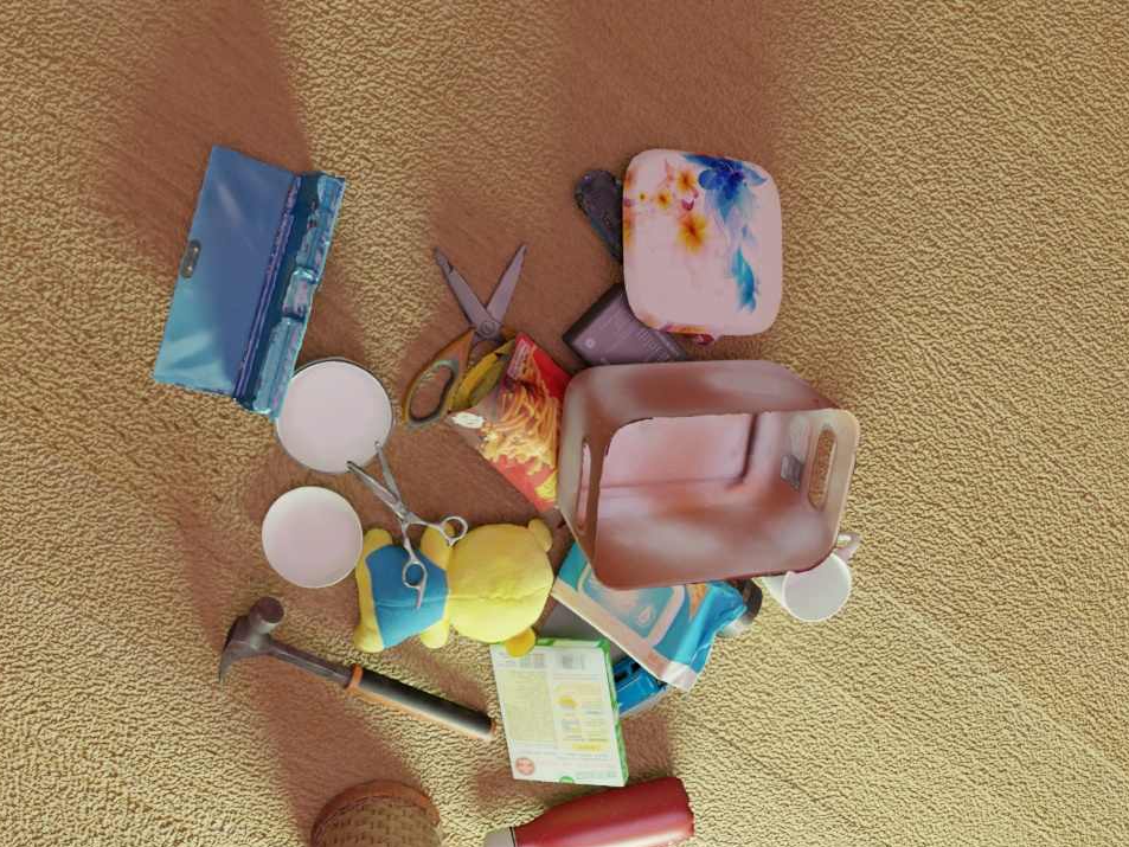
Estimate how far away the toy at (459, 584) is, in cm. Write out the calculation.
Edge pixels: (356, 587), (554, 578)
Real span ≈ 20.7 cm
Apparent span = √((554 - 356)² + (587 - 578)²) = 198 px
Focal length ≈ 1090 px
Distance = focal length · real span / apparent span = 1090 · 20.7 / 198 = 114.0 cm
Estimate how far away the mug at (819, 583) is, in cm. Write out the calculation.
Edge pixels: (765, 591), (859, 537)
Real span ≈ 12.1 cm
Apparent span = √((859 - 765)² + (591 - 537)²) = 108 px
Distance = focal length · real span / apparent span = 1090 · 12.1 / 108 = 122.1 cm
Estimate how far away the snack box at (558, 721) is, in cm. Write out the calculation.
Edge pixels: (559, 638), (558, 783)
Real span ≈ 15.8 cm
Apparent span = √((559 - 558)² + (783 - 638)²) = 145 px
Distance = focal length · real span / apparent span = 1090 · 15.8 / 145 = 118.8 cm
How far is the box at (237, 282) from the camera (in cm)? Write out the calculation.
Edge pixels: (280, 167), (216, 394)
Real span ≈ 21.7 cm
Apparent span = √((280 - 216)² + (394 - 167)²) = 236 px
Distance = focal length · real span / apparent span = 1090 · 21.7 / 236 = 100.2 cm
